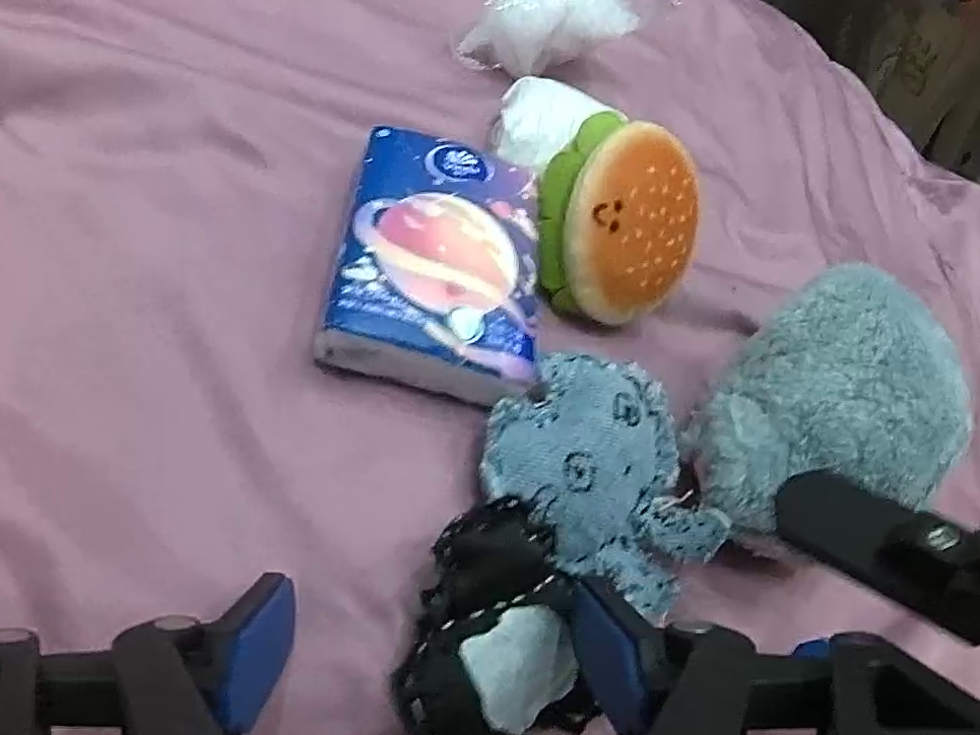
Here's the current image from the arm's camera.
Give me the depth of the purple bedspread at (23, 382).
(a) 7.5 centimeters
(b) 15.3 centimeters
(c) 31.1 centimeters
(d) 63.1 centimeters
b
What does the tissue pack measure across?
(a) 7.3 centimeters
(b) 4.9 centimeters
b
